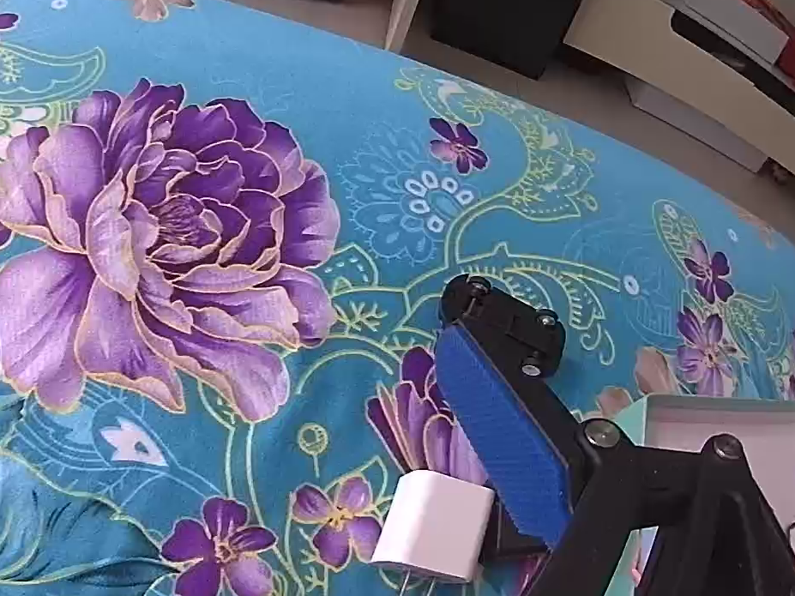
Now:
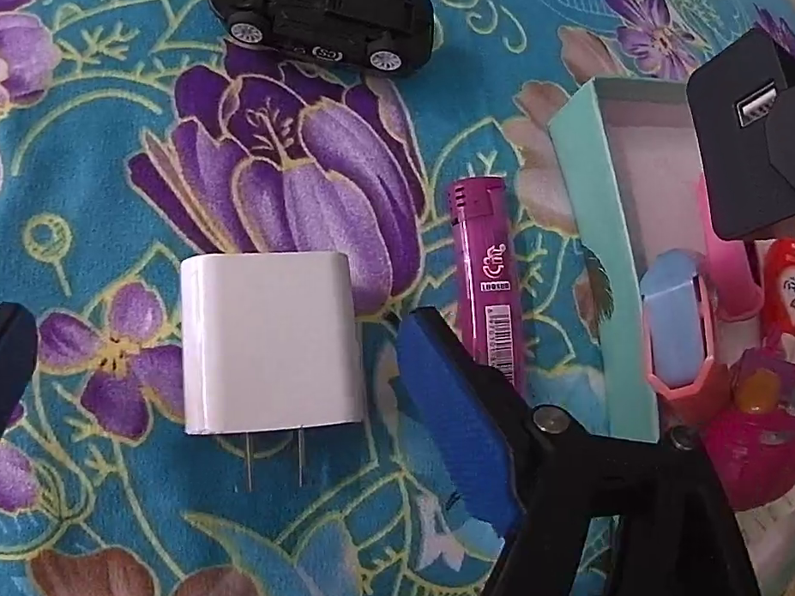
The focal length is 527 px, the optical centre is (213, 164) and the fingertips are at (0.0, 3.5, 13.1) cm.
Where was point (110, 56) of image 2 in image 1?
[367, 326]
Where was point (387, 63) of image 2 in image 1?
[531, 372]
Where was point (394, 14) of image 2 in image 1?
[543, 340]
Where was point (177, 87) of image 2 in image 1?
[404, 359]
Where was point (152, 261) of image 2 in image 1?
[371, 466]
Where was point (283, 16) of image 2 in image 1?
[481, 331]
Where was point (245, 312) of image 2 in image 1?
[432, 506]
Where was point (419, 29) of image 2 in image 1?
[555, 352]
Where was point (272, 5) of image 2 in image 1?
[476, 323]
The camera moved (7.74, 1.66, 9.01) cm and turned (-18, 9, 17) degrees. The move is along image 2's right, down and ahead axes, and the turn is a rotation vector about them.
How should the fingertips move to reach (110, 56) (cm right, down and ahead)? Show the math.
Match in image 1: (367, 326)
Lens distortion: too large to triangulate
Depth ≈ 16.8 cm
Right of the camera ≈ -3.4 cm
Down from the camera ≈ -3.6 cm
From the fingertips = (right, down, depth) − fingertips = (-3.4, -3.6, 16.8) − (0.0, 3.5, 13.1) = (-3.4, -7.1, 3.7) cm
If I closed now, would that point be between the fingertips? no
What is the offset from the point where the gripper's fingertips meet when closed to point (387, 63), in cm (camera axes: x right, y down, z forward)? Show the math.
Match in image 1: (531, 372)
Lens distortion: too large to triangulate
Depth ≈ 15.4 cm
Right of the camera ≈ 5.3 cm
Down from the camera ≈ -3.1 cm
From the fingertips = (right, down, depth) − fingertips = (5.3, -3.1, 15.4) − (0.0, 3.5, 13.1) = (5.3, -6.6, 2.3) cm
If I closed now, would that point be between the fingertips? no
